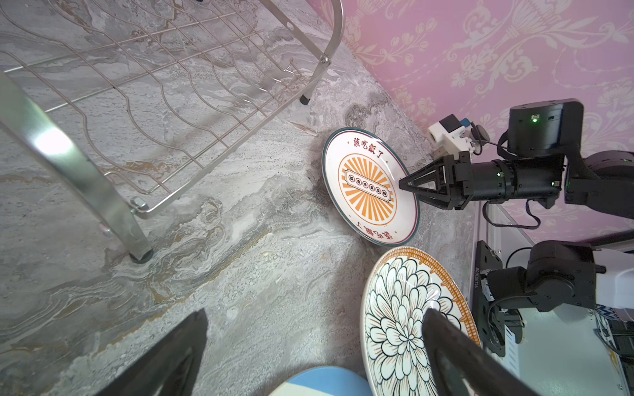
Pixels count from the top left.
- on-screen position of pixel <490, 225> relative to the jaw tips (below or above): Above.
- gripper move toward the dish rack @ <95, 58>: 23.7 cm left; 10.3 cm up; 22.2 cm forward.
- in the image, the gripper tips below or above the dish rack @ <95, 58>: Below.
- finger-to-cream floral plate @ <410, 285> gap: 28.2 cm.
